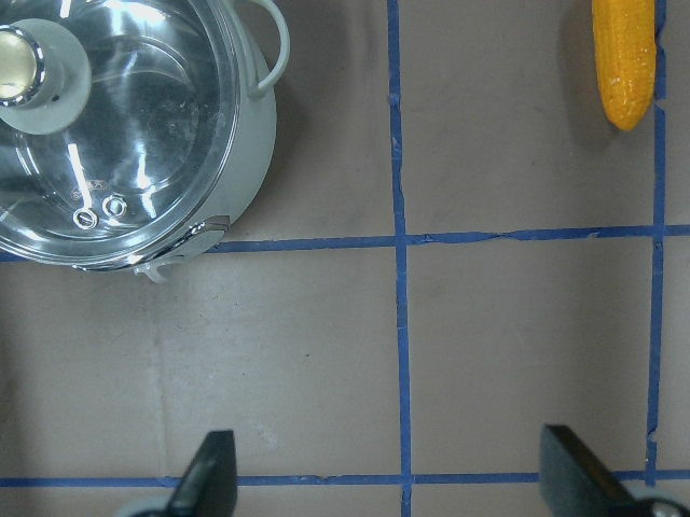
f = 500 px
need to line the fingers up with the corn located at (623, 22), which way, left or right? right
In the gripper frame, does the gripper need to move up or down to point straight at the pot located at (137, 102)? up
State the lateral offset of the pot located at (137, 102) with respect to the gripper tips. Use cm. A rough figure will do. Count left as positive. 16
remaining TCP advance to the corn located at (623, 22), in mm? 261
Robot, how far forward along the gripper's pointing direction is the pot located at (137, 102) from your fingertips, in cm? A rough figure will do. 21
